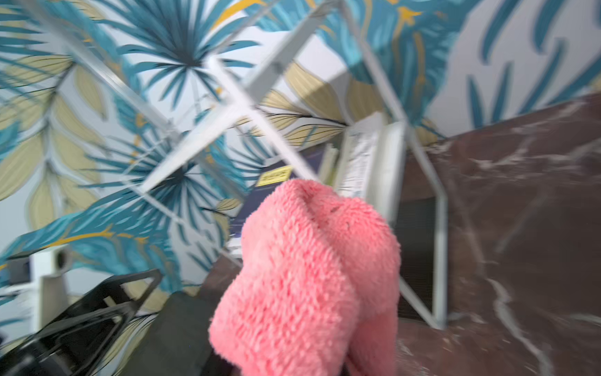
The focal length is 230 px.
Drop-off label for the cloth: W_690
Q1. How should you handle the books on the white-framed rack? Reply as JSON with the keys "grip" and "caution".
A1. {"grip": "hold one book firmly by its spine or both covers", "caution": "pull it out slowly so the rack and the other books don't tip"}

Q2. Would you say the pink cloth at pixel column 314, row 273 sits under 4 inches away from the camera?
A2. Yes.

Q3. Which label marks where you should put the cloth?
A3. W_690

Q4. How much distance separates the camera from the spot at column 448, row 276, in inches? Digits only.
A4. 13.1

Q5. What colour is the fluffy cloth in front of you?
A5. The fluffy cloth is pink.

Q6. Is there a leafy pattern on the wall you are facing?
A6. Yes, there is.

